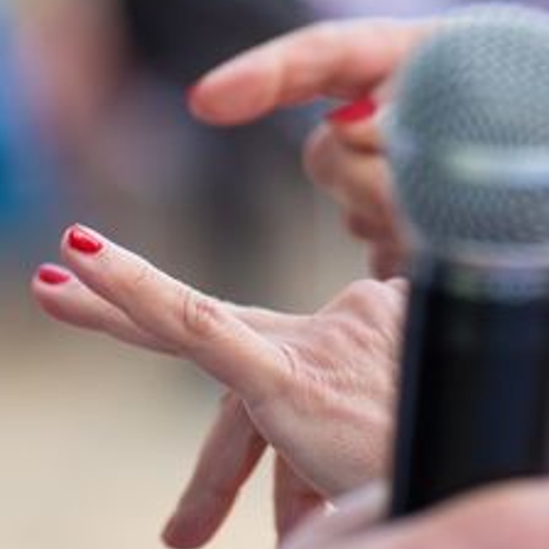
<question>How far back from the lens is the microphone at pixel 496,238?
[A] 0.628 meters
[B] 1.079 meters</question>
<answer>A</answer>
